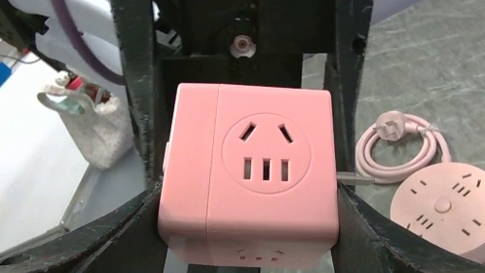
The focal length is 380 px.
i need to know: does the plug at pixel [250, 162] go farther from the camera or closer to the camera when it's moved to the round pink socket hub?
farther
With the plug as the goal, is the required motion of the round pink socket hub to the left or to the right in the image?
left
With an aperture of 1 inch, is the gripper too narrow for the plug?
yes
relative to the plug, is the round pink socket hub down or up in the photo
down
